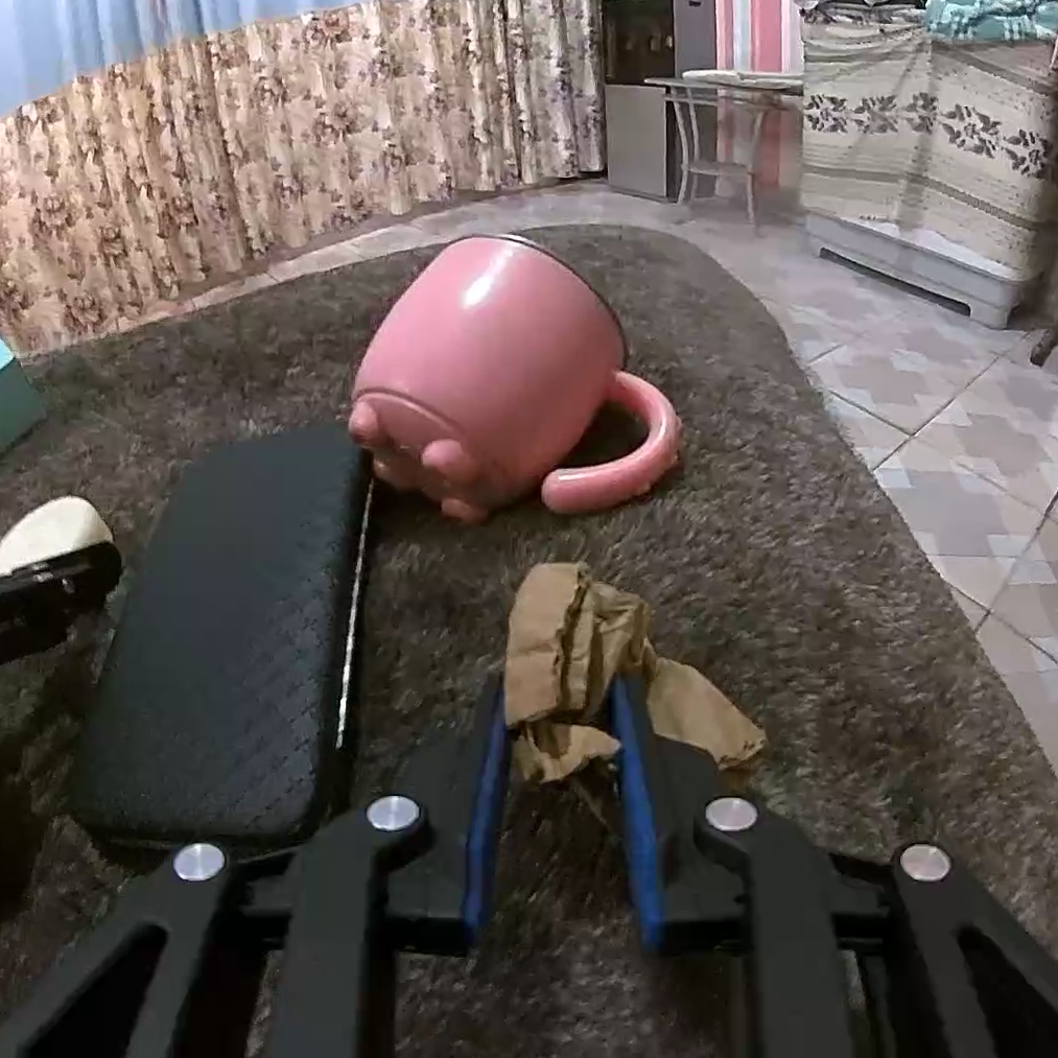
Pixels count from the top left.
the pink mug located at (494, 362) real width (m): 0.10
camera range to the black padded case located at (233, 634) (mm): 158
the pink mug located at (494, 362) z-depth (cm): 18
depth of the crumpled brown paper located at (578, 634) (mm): 115
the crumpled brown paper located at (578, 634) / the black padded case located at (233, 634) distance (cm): 10
